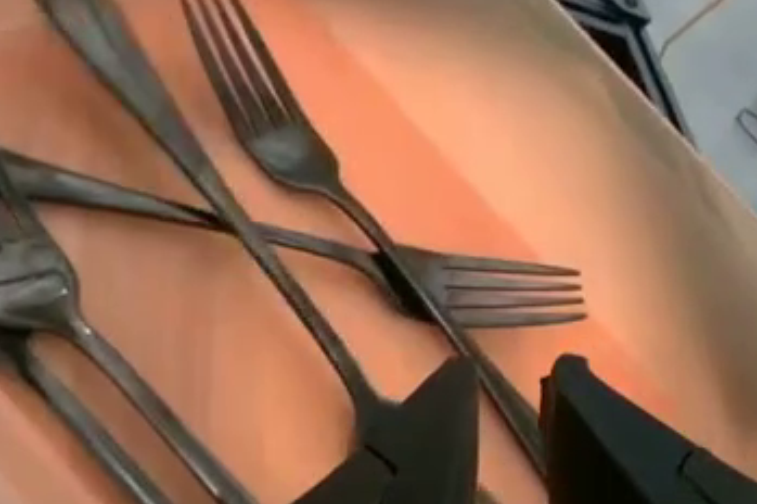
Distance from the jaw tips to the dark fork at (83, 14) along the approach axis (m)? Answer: 0.124 m
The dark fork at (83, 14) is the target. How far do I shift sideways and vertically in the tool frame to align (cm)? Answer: 11.7 cm to the left and 5.4 cm up
